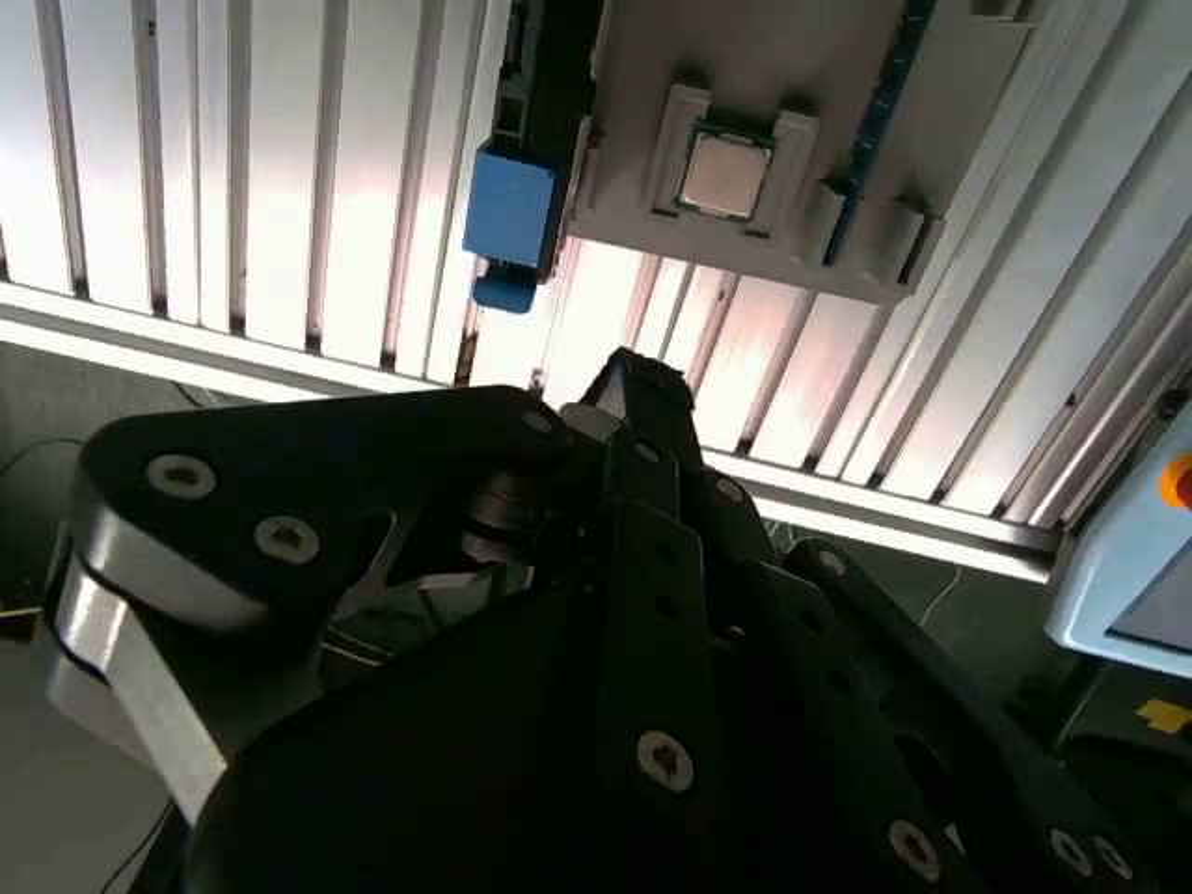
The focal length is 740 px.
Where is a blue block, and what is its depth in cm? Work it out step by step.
Location: (511, 190)
Endpoints: (501, 259), (517, 160)
Size in pixels = √((517 − 501)² + (259 − 160)²) = 100 px
Real size ≈ 2.6 cm
Distance from the camera = focal length × real size ÷ size in pixels = 740 × 2.6 ÷ 100 = 19.2 cm
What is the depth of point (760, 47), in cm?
30.4
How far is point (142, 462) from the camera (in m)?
0.073
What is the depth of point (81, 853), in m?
1.364
